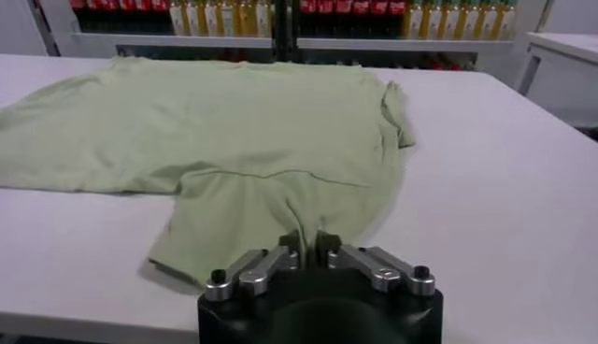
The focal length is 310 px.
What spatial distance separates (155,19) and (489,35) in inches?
55.09

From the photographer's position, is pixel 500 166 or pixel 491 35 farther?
pixel 491 35

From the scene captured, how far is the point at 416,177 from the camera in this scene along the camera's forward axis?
331 mm

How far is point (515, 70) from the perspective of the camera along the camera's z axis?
130.4cm

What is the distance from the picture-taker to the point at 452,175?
1.093ft

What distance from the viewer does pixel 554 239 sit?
0.841 feet

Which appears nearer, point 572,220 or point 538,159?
point 572,220

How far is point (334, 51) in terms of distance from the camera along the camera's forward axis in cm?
132.0

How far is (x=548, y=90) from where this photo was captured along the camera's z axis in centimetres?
202.3

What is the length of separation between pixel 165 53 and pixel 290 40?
58.9cm

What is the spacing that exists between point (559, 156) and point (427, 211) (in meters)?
0.209

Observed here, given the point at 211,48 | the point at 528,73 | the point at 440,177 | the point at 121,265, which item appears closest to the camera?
the point at 121,265

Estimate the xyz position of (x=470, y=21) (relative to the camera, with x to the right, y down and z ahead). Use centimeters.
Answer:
(66.1, -60.4, 120.7)

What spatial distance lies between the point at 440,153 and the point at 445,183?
0.203 ft

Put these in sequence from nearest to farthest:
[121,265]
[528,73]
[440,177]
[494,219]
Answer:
[121,265], [494,219], [440,177], [528,73]

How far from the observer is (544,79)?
1.986 meters

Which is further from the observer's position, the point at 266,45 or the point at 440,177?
the point at 266,45

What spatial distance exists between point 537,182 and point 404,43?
108.8cm

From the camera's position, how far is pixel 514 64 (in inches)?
51.13

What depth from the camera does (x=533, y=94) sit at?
80.61 inches

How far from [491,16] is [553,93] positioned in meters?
1.266

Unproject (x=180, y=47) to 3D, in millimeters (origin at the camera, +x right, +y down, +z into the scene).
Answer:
(-544, -573, 1376)

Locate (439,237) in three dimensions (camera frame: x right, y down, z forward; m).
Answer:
(0.115, 0.052, 0.258)
